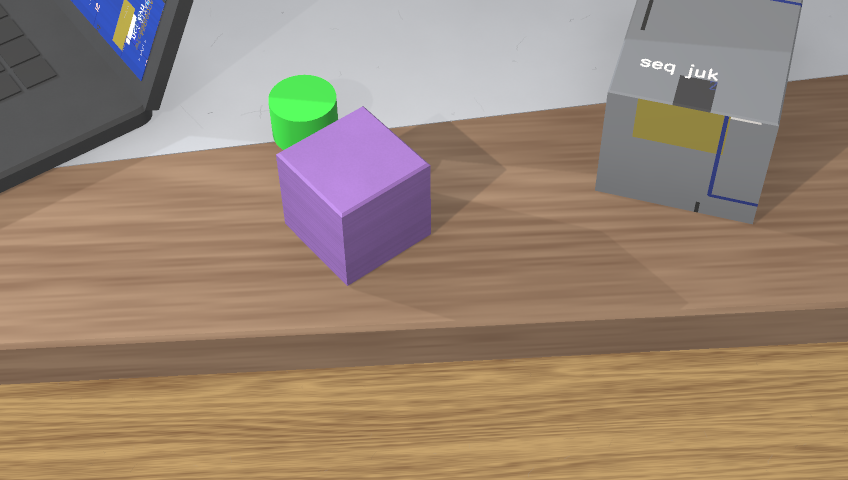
<question>How much distance lies between the box at 698,103 and the surface at 669,37, point to point?
(A) 2.5 centimeters (B) 4.3 centimeters</question>
<answer>B</answer>
<question>How much distance lies between the block at 355,194 and the surface at 156,94, point to point?
(A) 26.4 centimeters (B) 7.5 centimeters (C) 14.1 centimeters</question>
<answer>C</answer>
<question>How much distance lies between the cap at 301,108 and the surface at 85,85, point to point?
(A) 5.7 centimeters (B) 2.8 centimeters (C) 1.4 centimeters (D) 11.3 centimeters</question>
<answer>D</answer>
